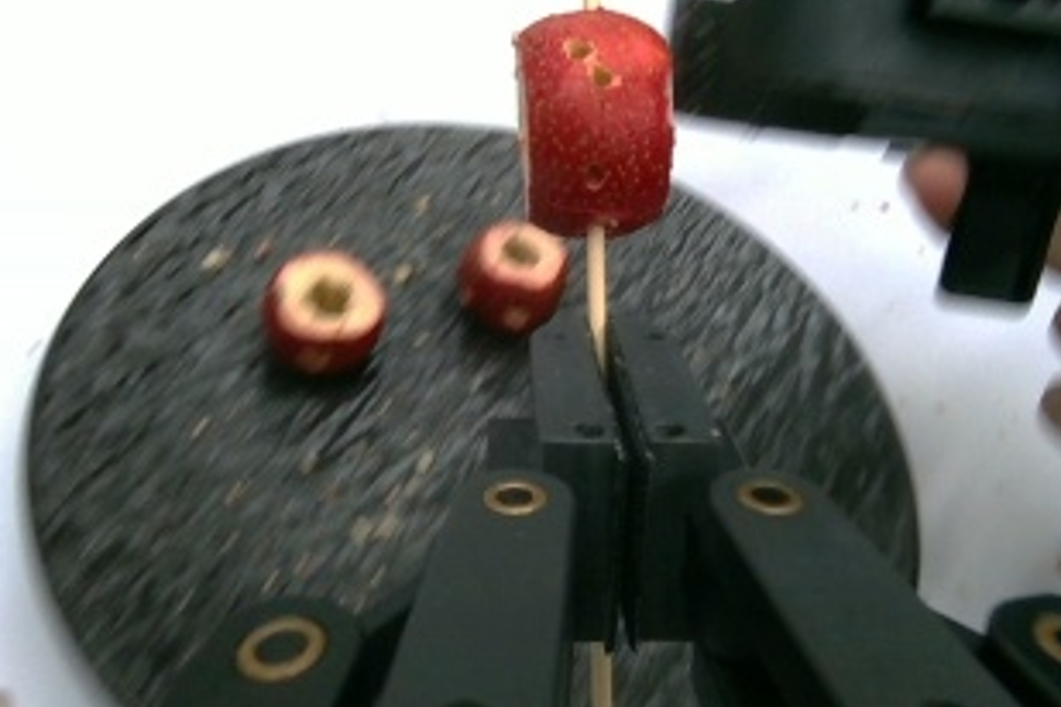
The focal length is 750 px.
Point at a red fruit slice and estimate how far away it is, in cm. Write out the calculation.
Location: (595, 121)
Edge pixels: (594, 12), (594, 224)
Apparent span = 224 − 12 = 212 px
Real span ≈ 2.7 cm
Distance = focal length × real span ÷ apparent span = 750 × 2.7 ÷ 212 = 9.6 cm
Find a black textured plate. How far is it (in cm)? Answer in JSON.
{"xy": [238, 482], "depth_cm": 16.2}
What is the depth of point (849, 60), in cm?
9.2
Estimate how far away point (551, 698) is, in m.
0.049
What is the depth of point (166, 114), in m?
0.260
